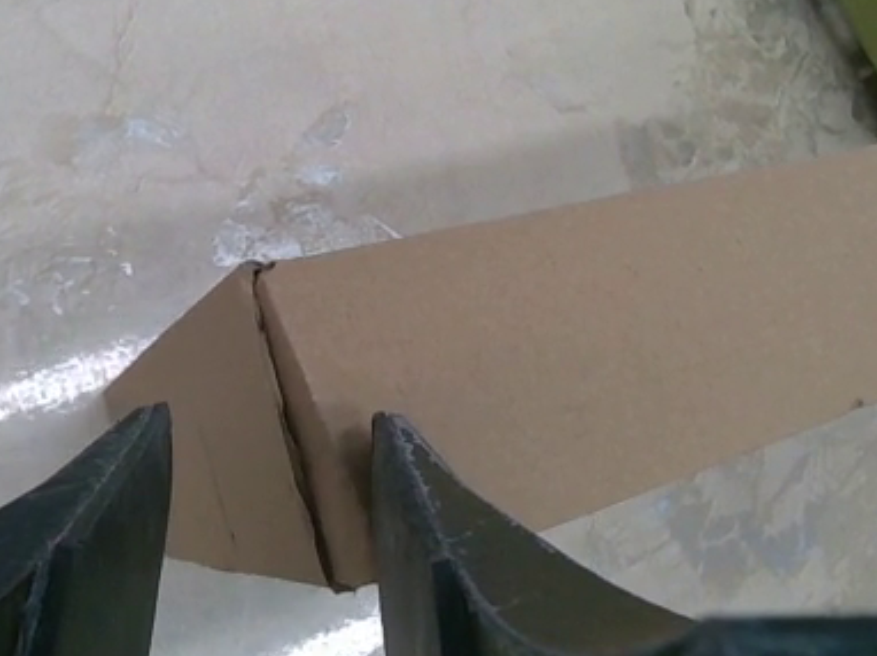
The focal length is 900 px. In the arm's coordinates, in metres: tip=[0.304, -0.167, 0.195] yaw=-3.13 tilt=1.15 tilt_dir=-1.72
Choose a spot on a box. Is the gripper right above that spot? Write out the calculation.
Box: pixel (648, 322)
Spot straight below the gripper: (112, 489)
Gap right in the picture: about 0.086 m
Gap up in the picture: about 0.027 m
Picture right, in the arm's axes = (cos(yaw), sin(yaw)) = (cos(-3.13), sin(-3.13)) = (-1.000, -0.012)
Picture up, in the arm's axes = (-sin(yaw), cos(yaw)) = (0.012, -1.000)
Move = gap right * picture right + gap up * picture up = 0.086 * (-1.000, -0.012) + 0.027 * (0.012, -1.000) = (-0.086, -0.028) m
Goal = tip + move = (0.304, -0.167) + (-0.086, -0.028) = (0.218, -0.195) m
Distance to move = sqrt((-0.086)^2 + (-0.028)^2) = 0.090 m
Lined up (within 0.02 m)? 0.090 >= 0.02, so no
